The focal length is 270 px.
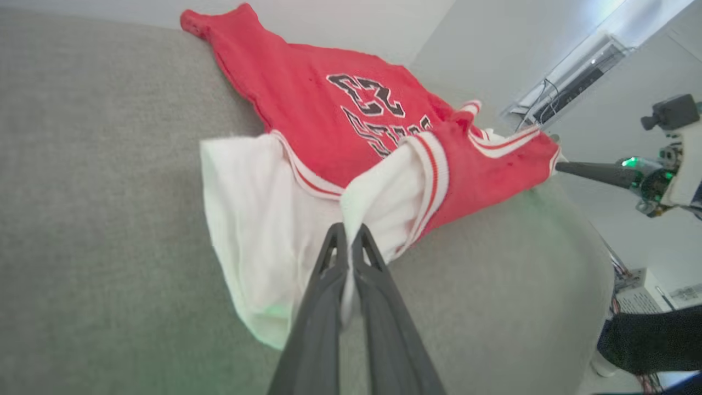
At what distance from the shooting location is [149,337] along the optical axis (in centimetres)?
12.3

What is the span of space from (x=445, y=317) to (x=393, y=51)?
22.50 inches

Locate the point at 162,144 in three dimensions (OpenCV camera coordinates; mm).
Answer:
(-134, -33, 191)

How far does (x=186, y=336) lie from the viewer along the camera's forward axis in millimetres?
129

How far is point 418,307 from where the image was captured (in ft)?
0.655

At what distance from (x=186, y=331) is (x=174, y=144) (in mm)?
131

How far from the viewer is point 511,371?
21.2 centimetres

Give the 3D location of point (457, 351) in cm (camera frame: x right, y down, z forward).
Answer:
(8.1, 12.1, 19.6)

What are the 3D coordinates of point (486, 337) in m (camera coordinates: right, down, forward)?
(0.114, 0.123, 0.217)

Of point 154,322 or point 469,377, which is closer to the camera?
point 154,322

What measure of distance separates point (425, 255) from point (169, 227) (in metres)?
0.193

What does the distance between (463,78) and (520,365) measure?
30.73 inches

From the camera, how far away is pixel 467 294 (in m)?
0.234

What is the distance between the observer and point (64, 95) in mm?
183

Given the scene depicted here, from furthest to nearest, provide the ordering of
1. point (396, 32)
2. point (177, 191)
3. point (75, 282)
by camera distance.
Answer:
1. point (396, 32)
2. point (177, 191)
3. point (75, 282)

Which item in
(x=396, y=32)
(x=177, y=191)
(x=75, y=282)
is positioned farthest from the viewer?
(x=396, y=32)

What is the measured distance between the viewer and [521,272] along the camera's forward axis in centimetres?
28.8

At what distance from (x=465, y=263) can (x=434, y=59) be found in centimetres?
60.1

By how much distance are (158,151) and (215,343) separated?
5.32 inches

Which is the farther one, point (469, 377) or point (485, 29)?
point (485, 29)

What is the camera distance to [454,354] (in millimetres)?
194

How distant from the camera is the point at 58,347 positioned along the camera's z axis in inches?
4.19

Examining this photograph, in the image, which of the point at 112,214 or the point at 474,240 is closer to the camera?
the point at 112,214
